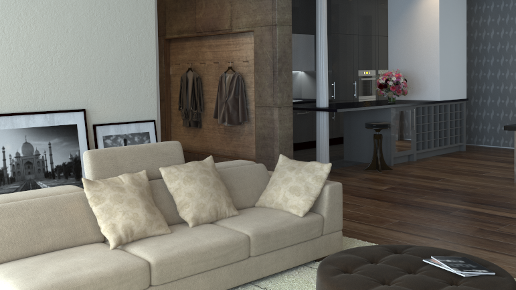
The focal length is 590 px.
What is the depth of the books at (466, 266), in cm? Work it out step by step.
Endpoints: (431, 258), (494, 272)
True size ≈ 36.1 cm
Size in pixels = √((494 - 431)² + (272 - 258)²) = 65 px
Depth = focal length × true size / size in pixels = 590 × 36.1 / 65 = 327.7 cm
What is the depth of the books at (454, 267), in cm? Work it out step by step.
Endpoints: (423, 260), (493, 274)
True size ≈ 39.6 cm
Size in pixels = √((493 - 423)² + (274 - 260)²) = 71 px
Depth = focal length × true size / size in pixels = 590 × 39.6 / 71 = 329.1 cm
